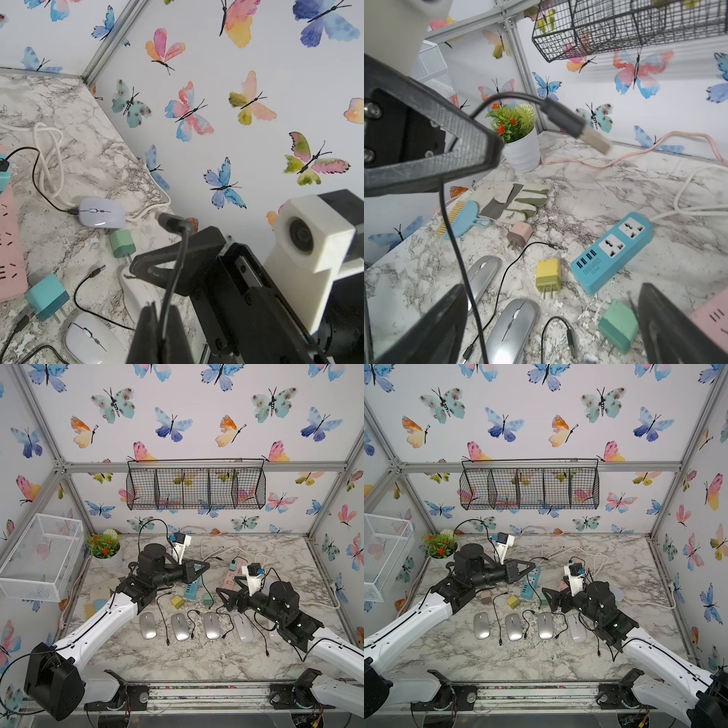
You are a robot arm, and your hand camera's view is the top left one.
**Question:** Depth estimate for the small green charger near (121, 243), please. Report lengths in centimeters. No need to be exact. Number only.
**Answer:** 49

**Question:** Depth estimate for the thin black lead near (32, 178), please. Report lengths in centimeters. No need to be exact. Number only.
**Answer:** 45

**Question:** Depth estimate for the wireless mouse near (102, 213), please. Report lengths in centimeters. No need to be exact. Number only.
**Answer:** 50

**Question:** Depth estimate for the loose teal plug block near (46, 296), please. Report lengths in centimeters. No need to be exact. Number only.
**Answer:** 34

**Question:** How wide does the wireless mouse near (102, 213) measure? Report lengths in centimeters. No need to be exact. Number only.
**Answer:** 6

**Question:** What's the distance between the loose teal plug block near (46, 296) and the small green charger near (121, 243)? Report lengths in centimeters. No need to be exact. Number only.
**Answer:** 17

